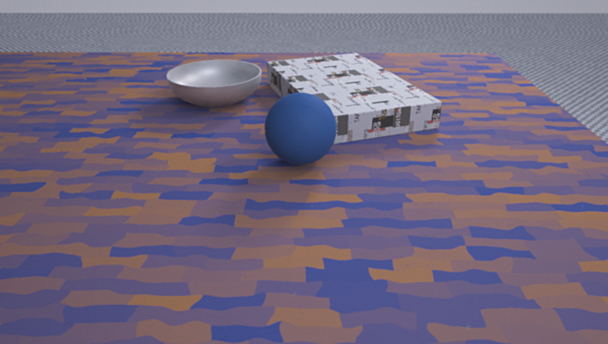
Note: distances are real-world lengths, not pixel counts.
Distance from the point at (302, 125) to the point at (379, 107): 5 inches
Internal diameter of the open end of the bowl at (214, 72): 4 inches
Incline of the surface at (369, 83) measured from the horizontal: 0°
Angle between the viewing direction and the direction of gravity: 62°
